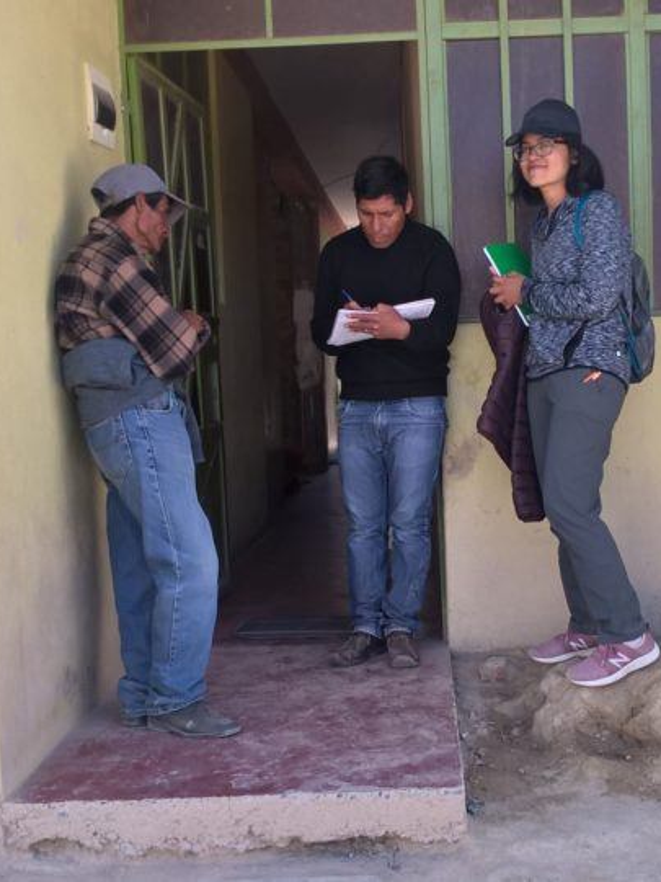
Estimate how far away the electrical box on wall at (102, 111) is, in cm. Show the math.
Edges: (99, 71), (105, 147)
Real span: about 25.4 cm
Apparent span = sqrt((105 - 99)^2 + (147 - 71)^2) = 76 px
Focal length: about 1240 px
Depth = focal length * real span / apparent span = 1240 * 25.4 / 76 = 414.4 cm
